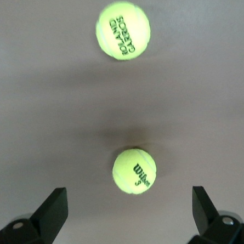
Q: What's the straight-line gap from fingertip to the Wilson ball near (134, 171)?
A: ~0.138 meters
